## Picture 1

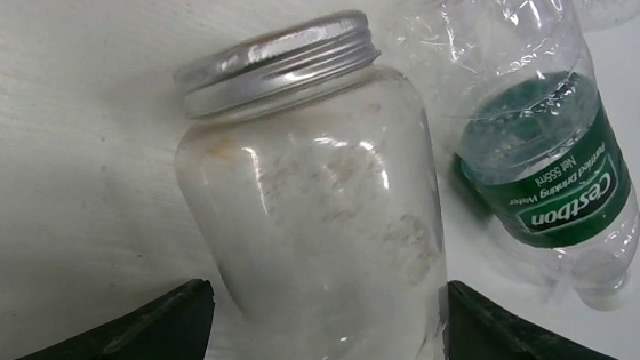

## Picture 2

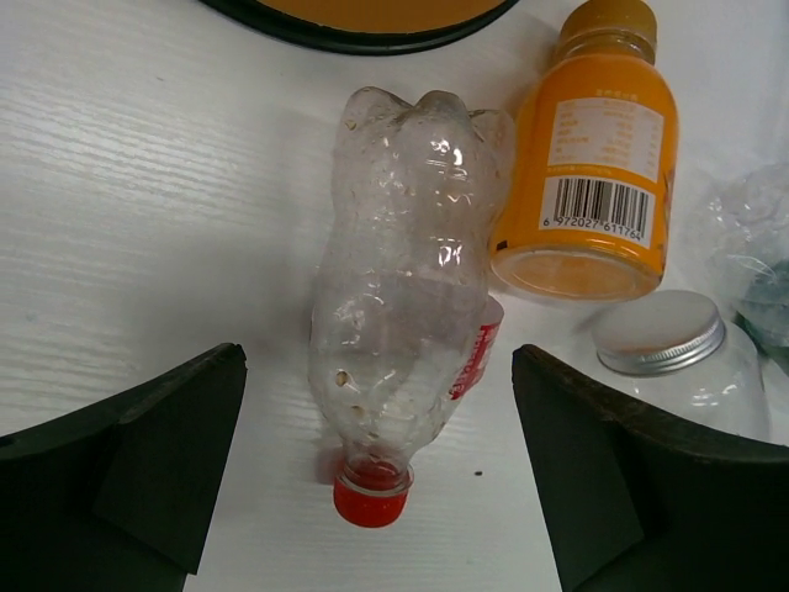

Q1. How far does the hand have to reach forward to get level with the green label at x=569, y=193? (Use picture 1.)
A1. Something like 0.053 meters.

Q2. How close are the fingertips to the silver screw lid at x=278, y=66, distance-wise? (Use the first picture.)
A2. roughly 0.074 meters

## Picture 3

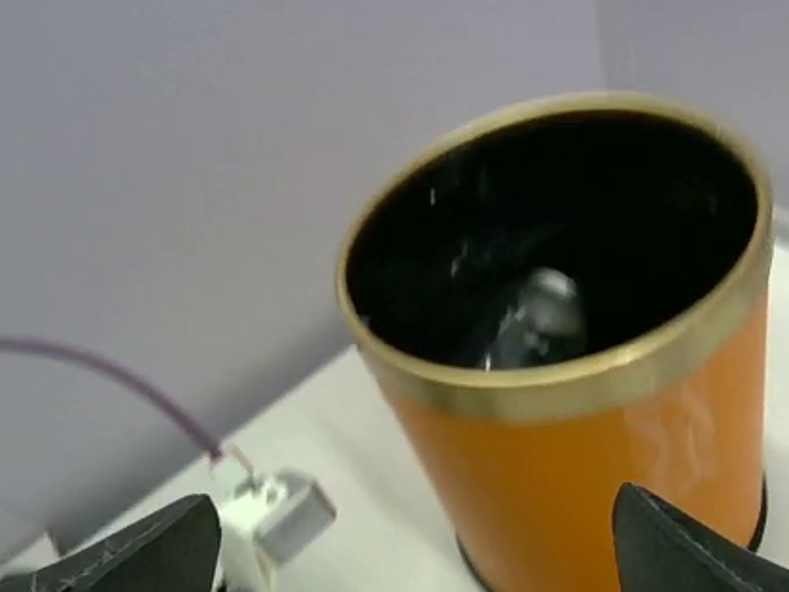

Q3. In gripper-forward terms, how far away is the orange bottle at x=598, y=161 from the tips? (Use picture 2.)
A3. Around 0.056 meters to go.

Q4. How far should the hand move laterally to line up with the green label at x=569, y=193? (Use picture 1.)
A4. 0.102 meters to the right.

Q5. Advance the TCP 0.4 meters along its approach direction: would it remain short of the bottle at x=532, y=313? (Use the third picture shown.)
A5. nope

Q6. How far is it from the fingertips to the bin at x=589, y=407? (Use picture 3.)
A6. Around 0.186 meters, I'd say.

